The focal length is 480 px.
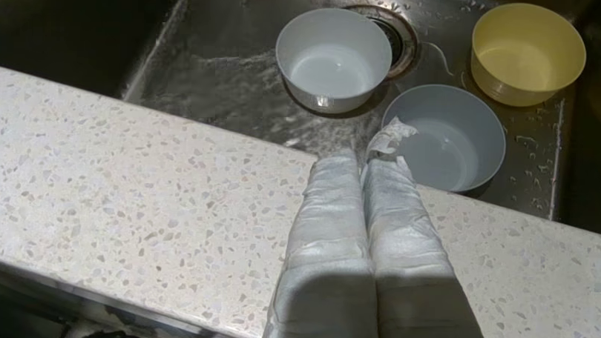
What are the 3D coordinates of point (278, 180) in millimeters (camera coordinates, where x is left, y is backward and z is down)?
(11, -241, 6)

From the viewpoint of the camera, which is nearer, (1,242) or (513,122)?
(1,242)

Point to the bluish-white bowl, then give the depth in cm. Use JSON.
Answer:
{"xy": [443, 138], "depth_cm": 49.8}

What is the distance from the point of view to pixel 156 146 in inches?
9.75

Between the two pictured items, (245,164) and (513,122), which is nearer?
(245,164)

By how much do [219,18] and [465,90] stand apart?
0.295 meters

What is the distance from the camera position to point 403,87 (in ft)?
1.754

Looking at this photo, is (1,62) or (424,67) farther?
(424,67)

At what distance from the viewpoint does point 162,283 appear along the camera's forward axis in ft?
0.710

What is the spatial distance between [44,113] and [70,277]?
0.305 feet

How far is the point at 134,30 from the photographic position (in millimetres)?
525

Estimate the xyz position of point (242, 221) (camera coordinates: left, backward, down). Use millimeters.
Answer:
(28, -231, 26)

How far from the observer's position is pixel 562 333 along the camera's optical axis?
0.680ft

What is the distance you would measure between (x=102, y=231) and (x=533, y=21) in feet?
1.680

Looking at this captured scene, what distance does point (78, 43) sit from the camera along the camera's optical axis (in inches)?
17.69

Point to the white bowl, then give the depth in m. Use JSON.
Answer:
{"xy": [333, 58], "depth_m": 0.541}

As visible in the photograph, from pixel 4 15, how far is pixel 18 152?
0.586 feet

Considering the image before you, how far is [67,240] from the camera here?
225 mm

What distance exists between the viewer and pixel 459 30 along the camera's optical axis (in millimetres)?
566
